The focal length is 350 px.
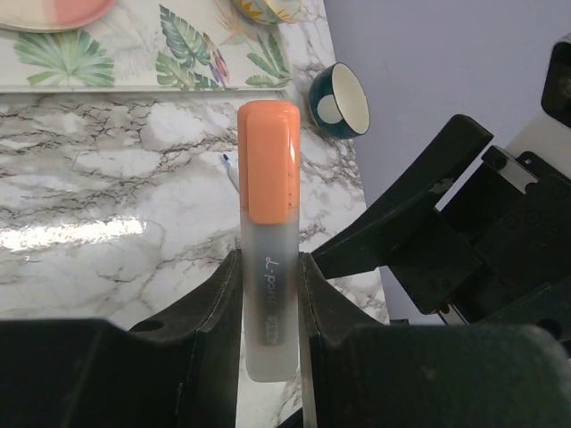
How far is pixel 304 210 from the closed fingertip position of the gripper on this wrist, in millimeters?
347

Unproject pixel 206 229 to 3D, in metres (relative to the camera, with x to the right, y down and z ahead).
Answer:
(-0.083, 0.011, 0.355)

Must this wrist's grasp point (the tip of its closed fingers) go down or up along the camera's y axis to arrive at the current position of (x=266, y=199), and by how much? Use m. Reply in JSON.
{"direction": "up", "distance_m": 0.026}

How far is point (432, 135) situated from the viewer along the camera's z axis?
0.61m

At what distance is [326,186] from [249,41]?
0.23 m

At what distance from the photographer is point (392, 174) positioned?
660 mm

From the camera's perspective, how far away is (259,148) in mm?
124

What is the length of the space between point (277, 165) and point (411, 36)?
62.7cm

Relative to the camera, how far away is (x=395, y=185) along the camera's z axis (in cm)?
18.5

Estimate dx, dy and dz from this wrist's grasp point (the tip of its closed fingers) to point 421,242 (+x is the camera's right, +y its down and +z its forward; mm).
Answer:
(84, -5, 53)

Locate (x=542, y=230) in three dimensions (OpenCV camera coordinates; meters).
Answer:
(0.113, 0.005, 0.153)

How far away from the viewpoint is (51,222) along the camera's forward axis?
0.819ft

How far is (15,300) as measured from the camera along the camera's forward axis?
22.6 cm

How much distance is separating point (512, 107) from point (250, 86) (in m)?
0.41

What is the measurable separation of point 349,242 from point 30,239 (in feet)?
0.71

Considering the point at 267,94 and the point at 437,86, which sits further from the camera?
the point at 437,86

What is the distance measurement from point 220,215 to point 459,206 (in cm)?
24.5

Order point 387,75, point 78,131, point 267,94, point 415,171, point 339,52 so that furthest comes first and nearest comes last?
point 339,52, point 387,75, point 267,94, point 78,131, point 415,171

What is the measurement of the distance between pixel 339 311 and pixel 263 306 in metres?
0.06

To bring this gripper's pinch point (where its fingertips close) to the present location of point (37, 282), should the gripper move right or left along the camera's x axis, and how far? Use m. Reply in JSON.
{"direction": "left", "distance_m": 0.165}

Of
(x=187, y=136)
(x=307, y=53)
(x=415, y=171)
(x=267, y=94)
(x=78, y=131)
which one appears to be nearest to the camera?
(x=415, y=171)

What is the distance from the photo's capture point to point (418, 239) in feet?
0.67

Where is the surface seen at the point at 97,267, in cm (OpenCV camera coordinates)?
(-14.7, 3.8, 26.8)

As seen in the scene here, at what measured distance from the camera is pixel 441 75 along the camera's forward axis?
597 mm

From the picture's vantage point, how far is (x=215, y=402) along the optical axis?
0.269ft

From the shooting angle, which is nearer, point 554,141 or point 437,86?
point 554,141

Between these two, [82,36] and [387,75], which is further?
[387,75]
